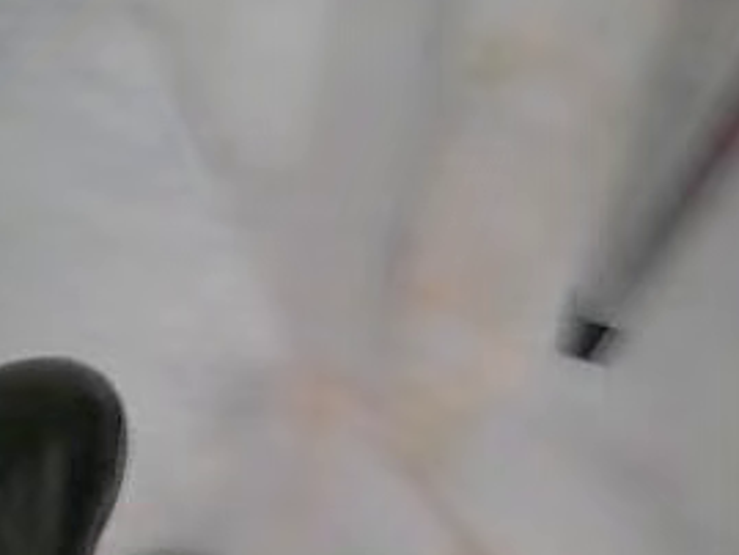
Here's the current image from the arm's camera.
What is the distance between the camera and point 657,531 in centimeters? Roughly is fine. 66
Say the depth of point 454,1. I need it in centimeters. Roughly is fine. 67
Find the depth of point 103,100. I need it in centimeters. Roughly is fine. 65
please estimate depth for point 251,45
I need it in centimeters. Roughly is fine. 66
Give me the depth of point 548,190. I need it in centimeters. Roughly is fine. 67
